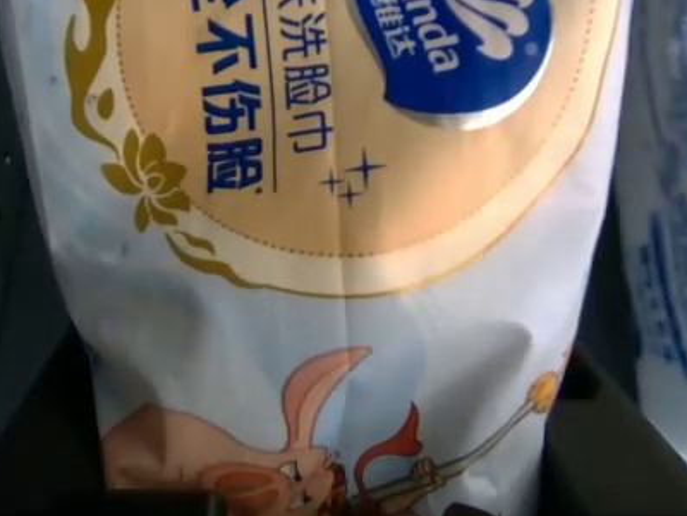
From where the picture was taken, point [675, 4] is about 13.2 centimetres away.
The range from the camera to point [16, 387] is 21.6 centimetres.
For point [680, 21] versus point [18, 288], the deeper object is point [18, 288].
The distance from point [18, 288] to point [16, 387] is 4.2 centimetres.
